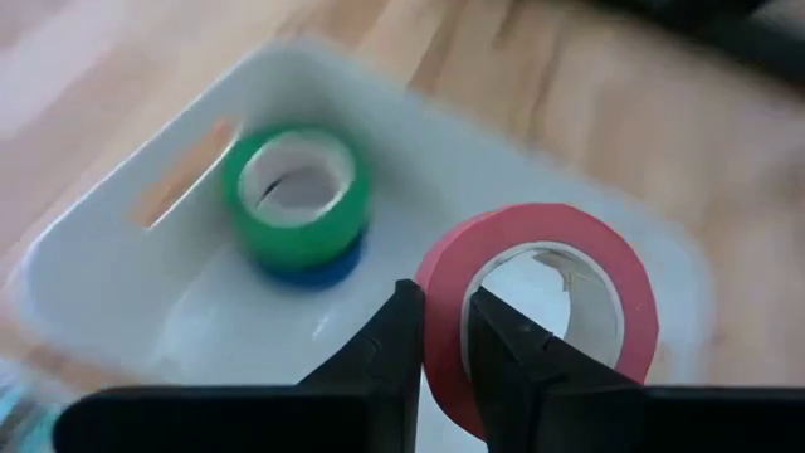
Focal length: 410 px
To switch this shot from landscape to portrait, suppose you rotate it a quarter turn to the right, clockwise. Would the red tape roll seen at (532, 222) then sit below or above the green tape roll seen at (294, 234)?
below
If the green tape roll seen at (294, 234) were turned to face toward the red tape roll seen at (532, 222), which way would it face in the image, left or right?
right
